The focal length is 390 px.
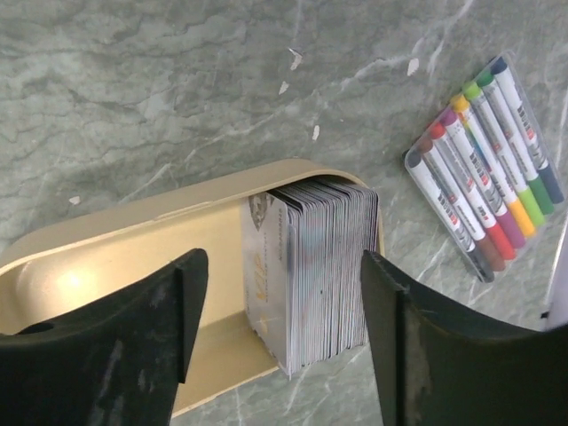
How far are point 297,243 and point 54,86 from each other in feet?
0.41

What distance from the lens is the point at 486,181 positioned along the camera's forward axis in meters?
0.27

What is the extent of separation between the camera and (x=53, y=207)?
183 mm

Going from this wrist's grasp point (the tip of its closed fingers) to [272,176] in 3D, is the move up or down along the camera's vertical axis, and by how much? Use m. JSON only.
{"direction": "up", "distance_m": 0.036}

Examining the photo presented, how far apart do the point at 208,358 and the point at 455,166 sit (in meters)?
0.20

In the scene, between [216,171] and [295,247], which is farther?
[216,171]

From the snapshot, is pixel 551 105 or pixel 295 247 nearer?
pixel 295 247

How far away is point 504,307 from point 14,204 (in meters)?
0.38

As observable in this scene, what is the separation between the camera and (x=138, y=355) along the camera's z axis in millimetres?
89

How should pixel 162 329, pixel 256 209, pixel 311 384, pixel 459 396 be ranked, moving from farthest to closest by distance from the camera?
pixel 311 384
pixel 256 209
pixel 162 329
pixel 459 396

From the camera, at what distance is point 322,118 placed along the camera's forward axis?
0.723 feet

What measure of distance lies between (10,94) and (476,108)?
25.5cm

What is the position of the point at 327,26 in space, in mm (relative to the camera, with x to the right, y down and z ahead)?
(23, -101, 205)

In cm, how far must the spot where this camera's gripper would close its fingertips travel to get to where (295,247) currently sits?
1.9

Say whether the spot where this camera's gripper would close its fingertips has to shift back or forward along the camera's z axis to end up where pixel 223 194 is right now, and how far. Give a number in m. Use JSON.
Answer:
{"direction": "forward", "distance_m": 0.022}

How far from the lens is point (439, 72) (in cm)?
24.1

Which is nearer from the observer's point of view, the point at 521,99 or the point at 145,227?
the point at 145,227

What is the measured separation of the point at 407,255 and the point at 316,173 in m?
0.13

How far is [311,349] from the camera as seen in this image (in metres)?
0.19

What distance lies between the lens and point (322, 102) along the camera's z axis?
21.7cm

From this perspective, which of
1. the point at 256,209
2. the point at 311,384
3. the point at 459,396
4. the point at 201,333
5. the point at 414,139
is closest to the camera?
the point at 459,396

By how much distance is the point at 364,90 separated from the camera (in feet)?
0.74

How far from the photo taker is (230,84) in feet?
0.64

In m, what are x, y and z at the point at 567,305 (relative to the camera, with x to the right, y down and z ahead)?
(0.313, 0.102, 0.409)

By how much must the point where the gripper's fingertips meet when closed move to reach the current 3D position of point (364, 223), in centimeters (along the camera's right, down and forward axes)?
(3.7, -1.3, 2.8)

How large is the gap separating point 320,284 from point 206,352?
88mm

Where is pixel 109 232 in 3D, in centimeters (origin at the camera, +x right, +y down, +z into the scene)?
(-7.0, 0.8, 15.7)
